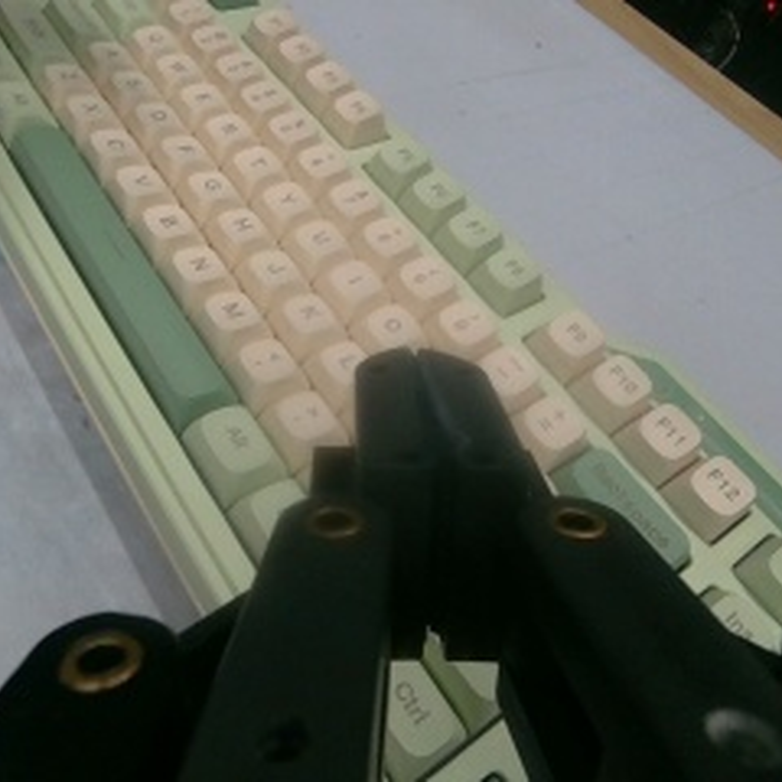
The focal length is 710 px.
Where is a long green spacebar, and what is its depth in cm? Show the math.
Position in the image: (184, 376)
Endpoints: (91, 289), (143, 255)
Span in pixels = √((143 - 91)² + (289 - 255)²) = 62 px
True span ≈ 1.7 cm
Depth = focal length × true span / span in pixels = 710 × 1.7 / 62 = 19.5 cm
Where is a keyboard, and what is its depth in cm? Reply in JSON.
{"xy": [246, 236], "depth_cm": 20.9}
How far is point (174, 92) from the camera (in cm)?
24.7
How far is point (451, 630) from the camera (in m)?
0.082
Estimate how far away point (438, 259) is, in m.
0.223
